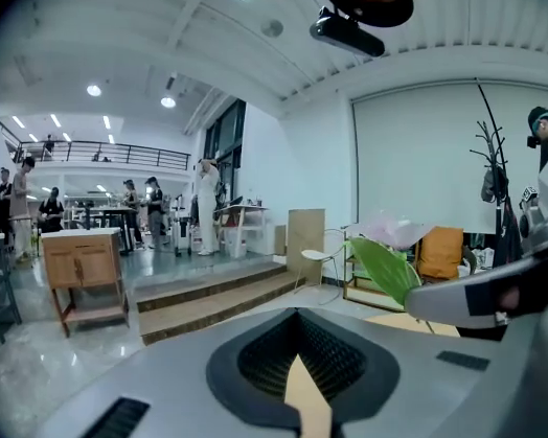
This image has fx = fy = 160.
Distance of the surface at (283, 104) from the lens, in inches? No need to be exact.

~98 inches

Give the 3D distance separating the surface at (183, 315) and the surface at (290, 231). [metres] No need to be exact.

~1.73 metres

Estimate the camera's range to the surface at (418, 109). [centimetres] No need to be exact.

~125 centimetres

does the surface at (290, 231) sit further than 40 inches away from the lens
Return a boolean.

true

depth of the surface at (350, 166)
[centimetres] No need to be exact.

~177 centimetres

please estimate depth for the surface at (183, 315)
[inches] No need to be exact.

~43 inches

